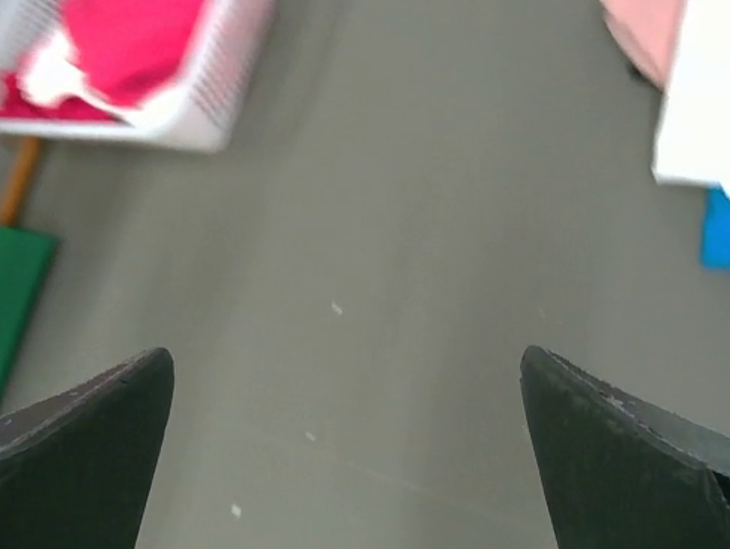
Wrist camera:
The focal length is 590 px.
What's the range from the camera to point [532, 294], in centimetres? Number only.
43.4

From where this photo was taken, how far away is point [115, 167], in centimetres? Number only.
67.4

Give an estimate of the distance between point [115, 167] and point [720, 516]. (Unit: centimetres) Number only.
70.7

